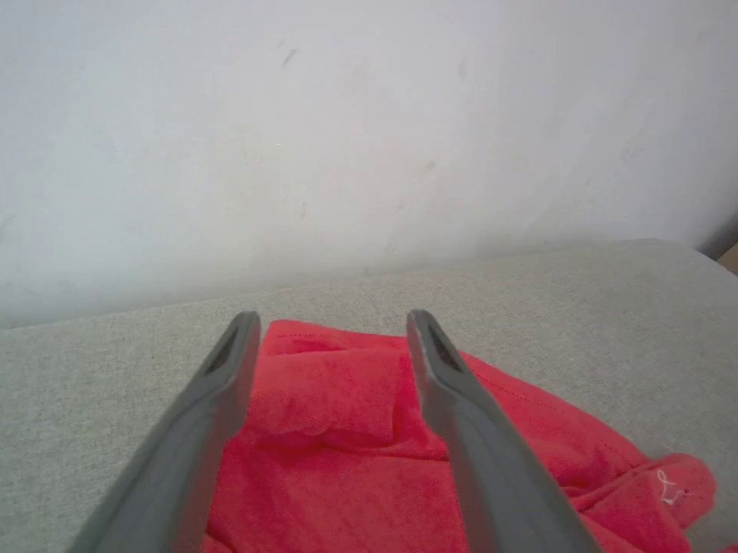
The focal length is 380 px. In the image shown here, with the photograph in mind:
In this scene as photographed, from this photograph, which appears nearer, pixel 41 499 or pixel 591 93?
pixel 41 499

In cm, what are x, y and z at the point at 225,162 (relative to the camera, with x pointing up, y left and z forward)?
(8.6, 10.9, 28.0)

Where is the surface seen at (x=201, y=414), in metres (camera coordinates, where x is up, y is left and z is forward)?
(-0.026, 0.031, 0.069)

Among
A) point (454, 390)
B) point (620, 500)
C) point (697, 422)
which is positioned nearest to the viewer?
point (454, 390)

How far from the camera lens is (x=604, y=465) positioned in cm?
21.8

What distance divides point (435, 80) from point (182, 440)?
30.5 cm

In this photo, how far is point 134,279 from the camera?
324mm

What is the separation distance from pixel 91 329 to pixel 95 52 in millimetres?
165

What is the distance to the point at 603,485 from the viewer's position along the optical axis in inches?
8.35

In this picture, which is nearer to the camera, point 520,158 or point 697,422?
point 697,422

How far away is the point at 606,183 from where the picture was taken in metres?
0.474

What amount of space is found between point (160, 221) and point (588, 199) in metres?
0.481

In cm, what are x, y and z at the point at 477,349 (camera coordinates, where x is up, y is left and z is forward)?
(-5.5, -8.0, 29.1)

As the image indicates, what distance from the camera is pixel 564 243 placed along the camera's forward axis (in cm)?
54.2

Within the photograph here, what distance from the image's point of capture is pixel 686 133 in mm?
457

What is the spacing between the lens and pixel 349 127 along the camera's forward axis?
296 mm

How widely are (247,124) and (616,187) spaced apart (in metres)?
0.451

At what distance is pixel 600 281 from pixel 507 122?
0.667 feet

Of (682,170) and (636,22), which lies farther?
(682,170)

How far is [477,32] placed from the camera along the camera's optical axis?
27.9 cm

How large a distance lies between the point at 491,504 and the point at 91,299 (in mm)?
374

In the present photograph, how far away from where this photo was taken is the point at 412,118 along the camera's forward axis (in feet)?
1.021

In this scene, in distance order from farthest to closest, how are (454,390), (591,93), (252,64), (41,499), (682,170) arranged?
(682,170) > (591,93) > (252,64) > (41,499) > (454,390)
